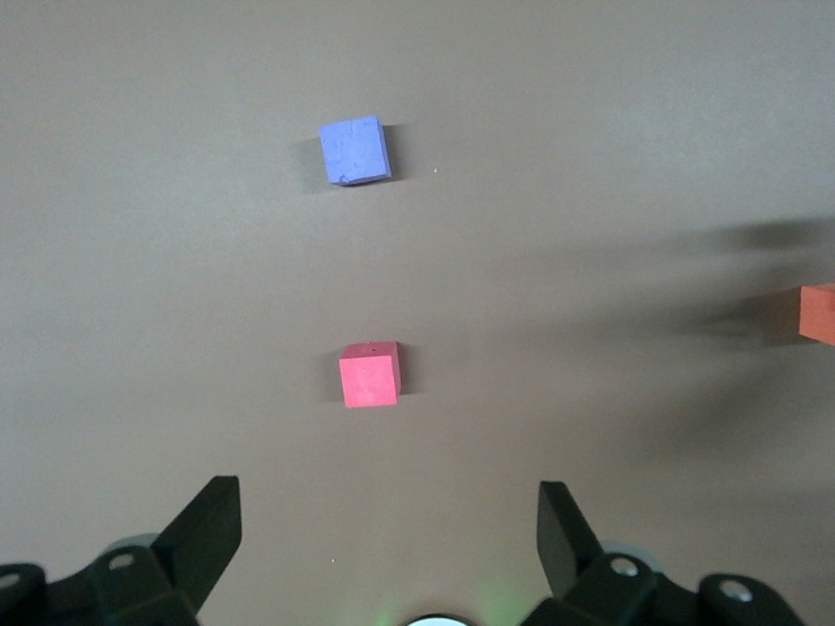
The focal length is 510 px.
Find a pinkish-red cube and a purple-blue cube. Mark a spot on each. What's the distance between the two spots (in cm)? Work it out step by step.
Pinkish-red cube: pixel (368, 376), depth ≈ 56.5 cm
Purple-blue cube: pixel (354, 149), depth ≈ 51.6 cm
Difference across the image ≈ 23.8 cm
Depth difference = 56.5 - 51.6 = 4.9 cm
Straight-line distance = √(difference across the image² + depth difference²) = √(23.8² + 4.9²) = 24.3 cm
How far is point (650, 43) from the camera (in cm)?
53.8
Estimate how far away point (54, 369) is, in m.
0.643
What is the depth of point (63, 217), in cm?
60.0
